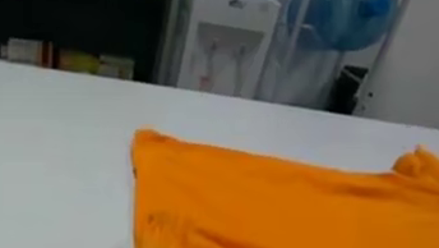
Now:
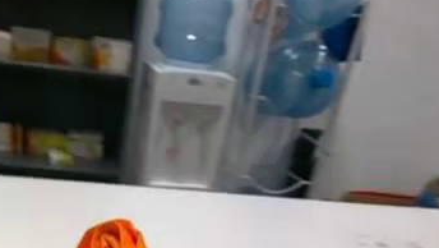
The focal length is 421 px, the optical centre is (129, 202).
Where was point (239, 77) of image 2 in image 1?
[283, 3]
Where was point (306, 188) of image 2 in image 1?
hidden
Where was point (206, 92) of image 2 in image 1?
[247, 15]
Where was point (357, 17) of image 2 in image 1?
out of view
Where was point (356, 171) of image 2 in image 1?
[398, 118]
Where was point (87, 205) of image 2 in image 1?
[118, 97]
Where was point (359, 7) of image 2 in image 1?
out of view
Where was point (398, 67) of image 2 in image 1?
out of view
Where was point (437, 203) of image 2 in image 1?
out of view
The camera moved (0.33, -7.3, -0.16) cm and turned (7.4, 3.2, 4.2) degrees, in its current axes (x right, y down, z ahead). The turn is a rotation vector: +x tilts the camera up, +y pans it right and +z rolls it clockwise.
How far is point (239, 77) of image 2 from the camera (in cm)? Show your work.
Same point in image 1: (283, 3)
Lens distortion: small
With the camera's turn undone = (283, 3) rotated by (-7.4, -3.2, -4.2) degrees = (238, 60)
Disparity in y = 60 - 77 = -17 px
Pixels from centre = 60 - 202 = -142 px
Depth = (focal length · move down - pixels from centre · move ahead) / disparity = (421 · (-7.3) - (-142) · (-0.16)) / (-17) = (-3073.3 - 22.72) / (-17) = -3096.02 / (-17) = 182.1 cm
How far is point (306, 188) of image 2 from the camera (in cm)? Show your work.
Same point in image 1: hidden, so can't triangulate
Depth ≈ 178.6 cm
